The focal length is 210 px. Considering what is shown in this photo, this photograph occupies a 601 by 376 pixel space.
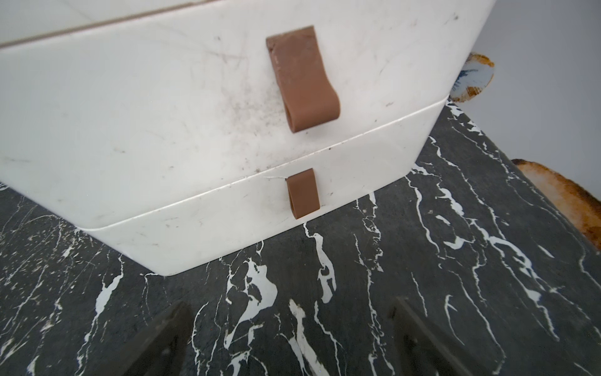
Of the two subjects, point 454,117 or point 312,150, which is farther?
point 454,117

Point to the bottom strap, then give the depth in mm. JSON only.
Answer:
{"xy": [303, 193], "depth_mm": 152}

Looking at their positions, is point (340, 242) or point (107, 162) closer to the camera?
point (107, 162)

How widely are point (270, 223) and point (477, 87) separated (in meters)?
0.351

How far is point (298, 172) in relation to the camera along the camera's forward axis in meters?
0.144

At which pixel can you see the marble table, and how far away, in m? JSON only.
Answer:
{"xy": [455, 260], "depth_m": 0.162}

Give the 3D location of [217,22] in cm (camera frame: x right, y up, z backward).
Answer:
(-2.6, 5.4, -7.3)

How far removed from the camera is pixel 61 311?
16.3 centimetres

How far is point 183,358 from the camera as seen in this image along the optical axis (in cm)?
8.7

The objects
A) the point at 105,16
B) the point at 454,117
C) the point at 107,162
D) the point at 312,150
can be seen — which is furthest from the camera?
the point at 454,117

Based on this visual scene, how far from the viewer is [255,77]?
90 mm

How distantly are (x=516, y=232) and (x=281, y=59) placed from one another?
0.223m

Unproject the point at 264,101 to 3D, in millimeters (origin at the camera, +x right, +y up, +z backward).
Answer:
(-13, 39, -100)

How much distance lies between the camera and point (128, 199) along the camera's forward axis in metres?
0.108

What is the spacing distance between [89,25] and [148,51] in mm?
15

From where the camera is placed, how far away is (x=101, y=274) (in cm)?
17.7

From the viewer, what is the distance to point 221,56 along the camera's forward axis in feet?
0.263

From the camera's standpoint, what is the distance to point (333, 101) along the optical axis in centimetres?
8.4
